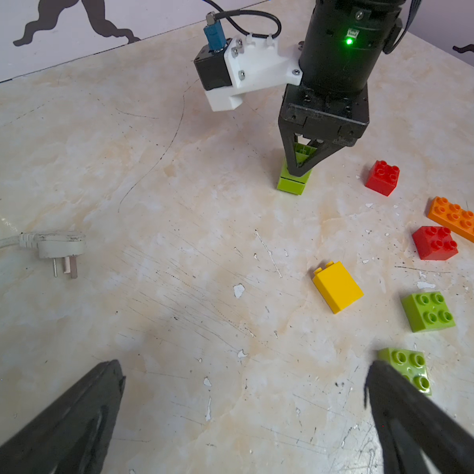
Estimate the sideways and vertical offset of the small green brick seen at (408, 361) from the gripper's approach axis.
14.8 cm to the right, 11.3 cm down
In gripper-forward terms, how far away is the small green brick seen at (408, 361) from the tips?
9.3 cm
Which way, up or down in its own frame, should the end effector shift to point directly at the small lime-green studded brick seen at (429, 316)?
Down
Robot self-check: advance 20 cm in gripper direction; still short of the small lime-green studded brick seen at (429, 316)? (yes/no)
No
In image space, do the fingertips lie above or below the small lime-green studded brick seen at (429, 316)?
Below
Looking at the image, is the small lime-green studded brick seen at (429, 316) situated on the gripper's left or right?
Right
